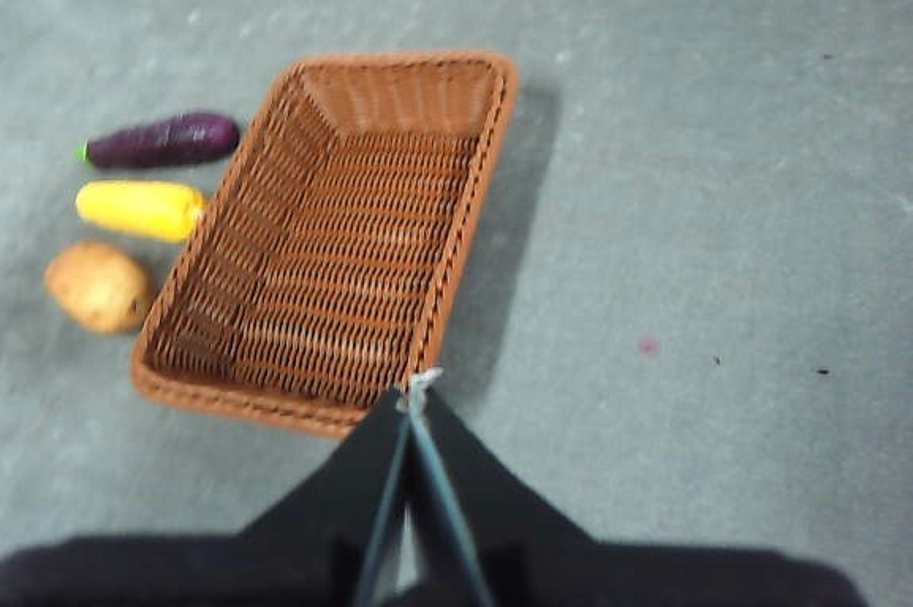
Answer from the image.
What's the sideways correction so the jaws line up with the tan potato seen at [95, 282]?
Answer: Roughly 22.6 centimeters left.
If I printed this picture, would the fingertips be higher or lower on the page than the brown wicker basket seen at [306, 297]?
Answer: In the picture, the fingertips appear lower than the brown wicker basket seen at [306, 297].
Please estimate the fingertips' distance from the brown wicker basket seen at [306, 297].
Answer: Estimated at 38.2 centimeters.
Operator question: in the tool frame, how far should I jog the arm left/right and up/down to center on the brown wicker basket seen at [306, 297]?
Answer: You'd move 7.9 centimeters left and 13.0 centimeters down.
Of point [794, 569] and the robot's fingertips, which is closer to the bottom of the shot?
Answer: Point [794, 569] is closer to the bottom edge than the robot's fingertips.
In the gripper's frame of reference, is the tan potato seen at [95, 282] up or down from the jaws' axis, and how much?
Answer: The gripper should go 12.1 centimeters down.
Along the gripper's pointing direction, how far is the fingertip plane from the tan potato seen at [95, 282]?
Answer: Around 35.8 centimeters to go.
